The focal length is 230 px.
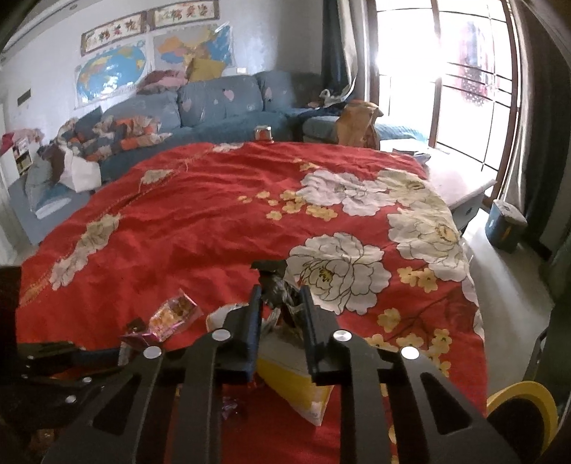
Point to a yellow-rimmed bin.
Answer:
(522,417)

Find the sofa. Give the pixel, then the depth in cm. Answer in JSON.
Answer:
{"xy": [210, 113], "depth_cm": 208.9}

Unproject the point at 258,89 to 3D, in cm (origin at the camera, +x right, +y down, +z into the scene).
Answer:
(-31.5, -169.3, 227.2)

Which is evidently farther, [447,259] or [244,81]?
[244,81]

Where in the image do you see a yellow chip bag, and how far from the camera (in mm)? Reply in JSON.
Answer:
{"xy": [301, 384], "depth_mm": 113}

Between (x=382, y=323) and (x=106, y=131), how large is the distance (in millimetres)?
2423

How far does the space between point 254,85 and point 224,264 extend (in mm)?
2689

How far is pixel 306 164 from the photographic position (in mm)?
446

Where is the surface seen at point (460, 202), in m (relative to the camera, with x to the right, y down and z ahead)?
(0.687, -0.121, 0.681)

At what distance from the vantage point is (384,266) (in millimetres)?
216

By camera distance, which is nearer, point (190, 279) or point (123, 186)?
point (190, 279)

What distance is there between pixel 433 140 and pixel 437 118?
0.237 metres

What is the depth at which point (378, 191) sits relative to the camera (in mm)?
360

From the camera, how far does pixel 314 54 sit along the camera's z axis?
8.105ft

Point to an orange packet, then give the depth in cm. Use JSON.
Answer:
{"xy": [173, 314], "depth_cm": 18.2}

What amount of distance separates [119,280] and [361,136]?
0.911m

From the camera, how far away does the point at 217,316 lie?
0.473ft

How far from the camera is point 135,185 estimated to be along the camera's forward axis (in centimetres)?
46.0

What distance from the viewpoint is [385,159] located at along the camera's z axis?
0.483 meters

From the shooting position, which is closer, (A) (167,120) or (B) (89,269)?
(B) (89,269)

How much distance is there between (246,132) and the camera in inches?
69.59
